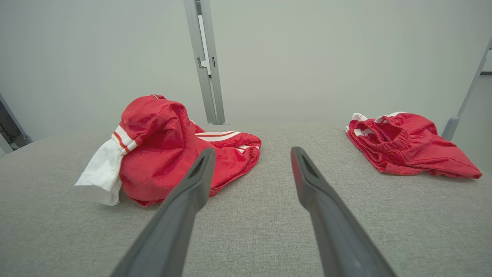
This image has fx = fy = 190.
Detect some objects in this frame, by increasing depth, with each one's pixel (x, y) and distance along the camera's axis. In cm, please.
1. red cloth garment: [159, 139]; 23.0 cm
2. red cloth garment: [398, 143]; 27.3 cm

